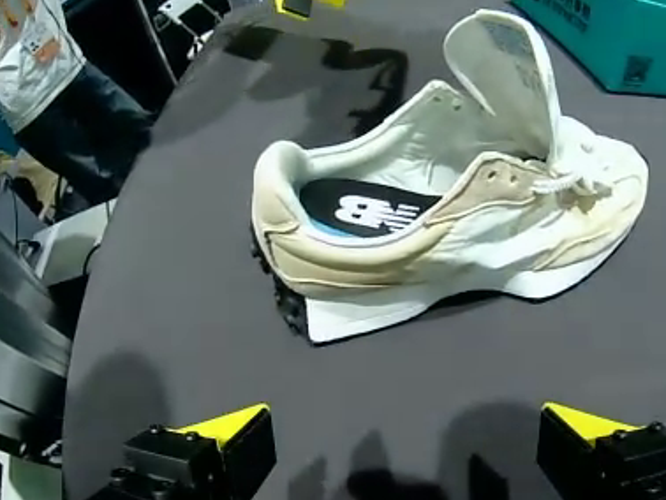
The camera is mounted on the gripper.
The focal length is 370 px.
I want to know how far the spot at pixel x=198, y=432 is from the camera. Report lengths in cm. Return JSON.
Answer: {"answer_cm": 8}
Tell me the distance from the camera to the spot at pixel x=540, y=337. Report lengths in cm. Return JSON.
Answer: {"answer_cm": 21}
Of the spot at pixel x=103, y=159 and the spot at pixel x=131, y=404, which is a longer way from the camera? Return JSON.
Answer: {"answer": "spot at pixel x=103, y=159"}
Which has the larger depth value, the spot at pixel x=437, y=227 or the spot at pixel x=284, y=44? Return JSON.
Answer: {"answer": "spot at pixel x=284, y=44"}
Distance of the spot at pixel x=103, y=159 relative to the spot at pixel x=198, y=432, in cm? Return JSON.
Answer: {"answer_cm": 138}
